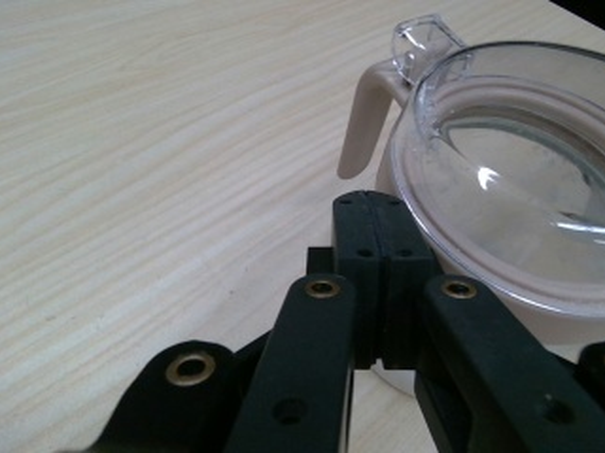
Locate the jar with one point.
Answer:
(543, 178)

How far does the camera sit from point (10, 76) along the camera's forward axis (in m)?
0.26

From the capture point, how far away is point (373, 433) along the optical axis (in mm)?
151

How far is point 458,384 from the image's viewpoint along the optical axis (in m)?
0.06

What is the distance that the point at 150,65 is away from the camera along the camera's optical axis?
0.879ft

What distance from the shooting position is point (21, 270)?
0.605 feet

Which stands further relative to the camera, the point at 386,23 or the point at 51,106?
the point at 386,23

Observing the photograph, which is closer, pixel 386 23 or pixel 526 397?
pixel 526 397

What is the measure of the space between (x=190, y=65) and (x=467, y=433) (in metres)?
0.27

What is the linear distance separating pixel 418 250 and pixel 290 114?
0.18m

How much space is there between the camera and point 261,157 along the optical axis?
0.744 ft

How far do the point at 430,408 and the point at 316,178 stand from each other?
0.16 m

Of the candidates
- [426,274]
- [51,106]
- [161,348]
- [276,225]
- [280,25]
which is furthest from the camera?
[280,25]

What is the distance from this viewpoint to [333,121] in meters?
0.25

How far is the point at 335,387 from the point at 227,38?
0.28 metres

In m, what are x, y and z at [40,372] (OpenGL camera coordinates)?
(-0.097, -0.055, -0.161)

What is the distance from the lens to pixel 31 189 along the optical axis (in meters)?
0.21

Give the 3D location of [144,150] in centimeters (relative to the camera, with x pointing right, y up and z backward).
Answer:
(-8.3, 4.1, -22.6)
